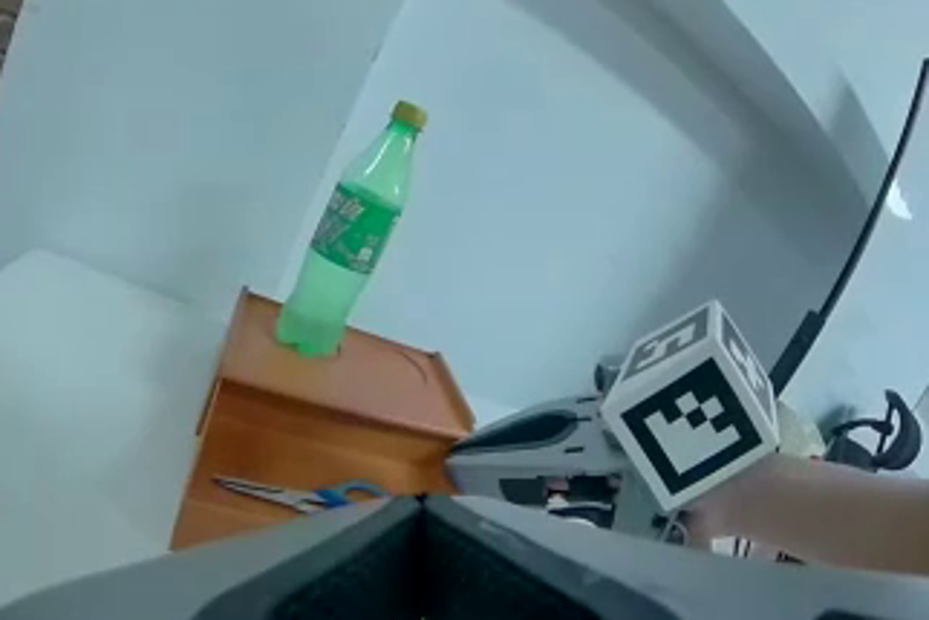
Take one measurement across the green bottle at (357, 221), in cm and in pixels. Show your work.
Physical size ≈ 23.5 cm
Endpoints: (299, 349), (411, 105)
Apparent size = sqrt((411 - 299)^2 + (349 - 105)^2) = 268 px
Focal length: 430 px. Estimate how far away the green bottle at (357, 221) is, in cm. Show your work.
Depth = focal length * physical size / apparent size = 430 * 23.5 / 268 = 37.7 cm
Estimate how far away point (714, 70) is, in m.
0.698
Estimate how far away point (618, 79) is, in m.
0.678
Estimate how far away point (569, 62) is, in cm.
65.3
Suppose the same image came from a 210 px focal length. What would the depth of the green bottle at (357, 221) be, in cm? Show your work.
Depth = focal length * physical size / apparent size = 210 * 23.5 / 268 = 18.4 cm
